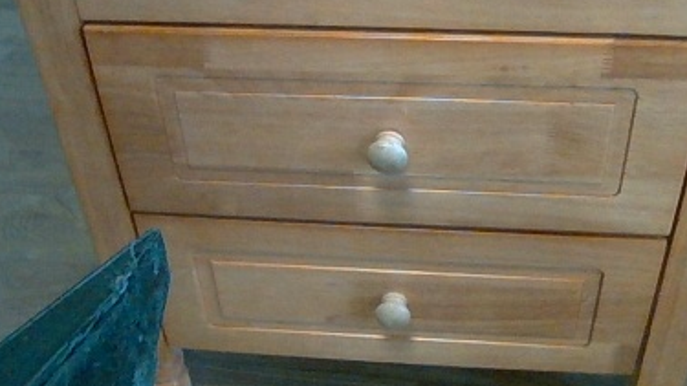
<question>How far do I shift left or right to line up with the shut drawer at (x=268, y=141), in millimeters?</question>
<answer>Laterally, the shut drawer at (x=268, y=141) lies away from the gripper tips by 91 millimeters to the left.</answer>
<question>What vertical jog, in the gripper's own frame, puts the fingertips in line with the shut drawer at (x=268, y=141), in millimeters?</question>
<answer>In the gripper's own frame, the vertical correction needed to align with the shut drawer at (x=268, y=141) is 197 millimeters down.</answer>
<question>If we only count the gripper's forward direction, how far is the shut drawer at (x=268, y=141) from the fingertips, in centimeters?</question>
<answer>The along-axis distance from the fingertips to the shut drawer at (x=268, y=141) works out to 31.3 centimeters.</answer>
